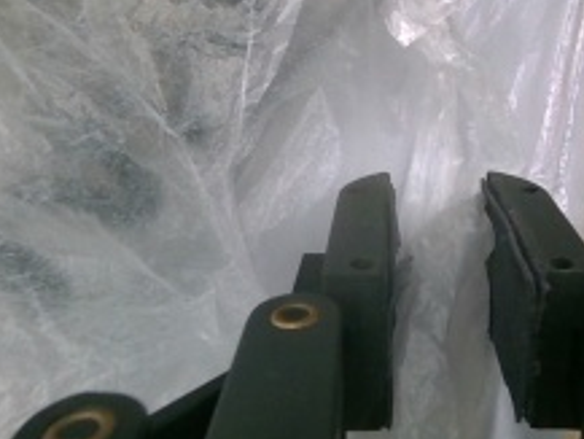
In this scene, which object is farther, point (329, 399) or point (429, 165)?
point (429, 165)

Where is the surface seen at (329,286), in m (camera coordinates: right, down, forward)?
(0.005, 0.009, 0.079)

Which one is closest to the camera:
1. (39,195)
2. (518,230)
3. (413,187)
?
(518,230)

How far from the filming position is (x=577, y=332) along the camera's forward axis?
71 millimetres

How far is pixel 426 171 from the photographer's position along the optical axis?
0.122 meters

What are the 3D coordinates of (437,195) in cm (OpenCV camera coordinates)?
(3.0, -0.5, 11.8)

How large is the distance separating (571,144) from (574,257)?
5.9cm

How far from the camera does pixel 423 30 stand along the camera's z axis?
0.136 m

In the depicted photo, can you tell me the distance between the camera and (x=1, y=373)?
145 mm

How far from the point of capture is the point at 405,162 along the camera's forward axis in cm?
12.6

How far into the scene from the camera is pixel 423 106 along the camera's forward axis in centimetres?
12.9

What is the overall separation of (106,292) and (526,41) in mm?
121

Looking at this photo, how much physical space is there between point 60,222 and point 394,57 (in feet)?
0.313

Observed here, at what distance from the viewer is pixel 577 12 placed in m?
0.136

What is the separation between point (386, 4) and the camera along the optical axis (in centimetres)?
14.0

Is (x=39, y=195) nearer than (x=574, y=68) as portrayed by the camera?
No

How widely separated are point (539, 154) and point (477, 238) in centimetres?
3.6

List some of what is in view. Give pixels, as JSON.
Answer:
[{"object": "bag", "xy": [146, 133]}]
